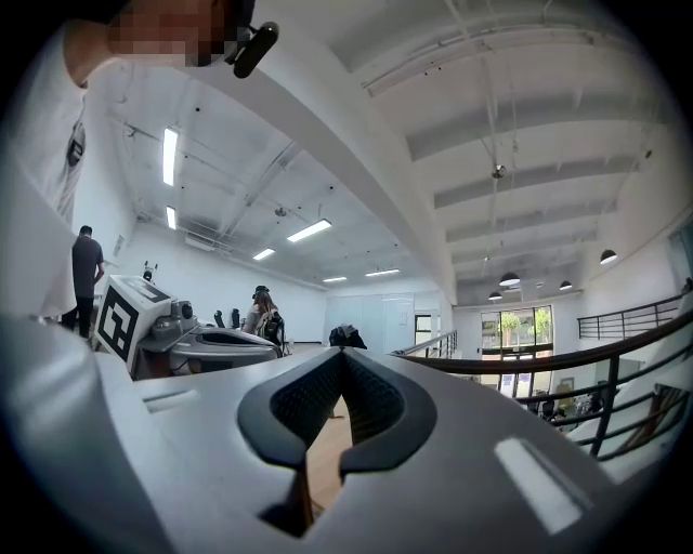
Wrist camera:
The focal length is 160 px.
The distance from the camera to pixel 340,219 is thirteen feet.
Ranking pixel 305,259 and pixel 230,166 by depth, the farther comes out as pixel 305,259.
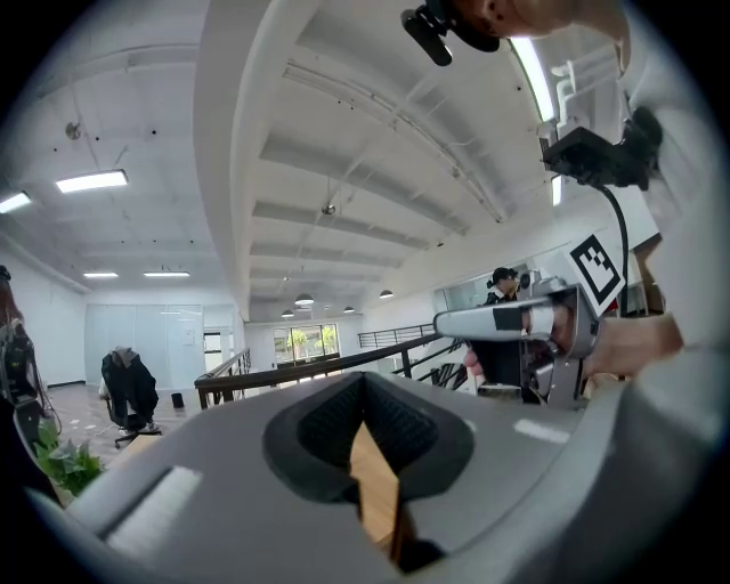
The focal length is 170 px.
The distance from the camera to pixel 258,338 is nineteen feet.
Ranking pixel 503,225 and pixel 253,264 by depth, the farther comes out as pixel 253,264.
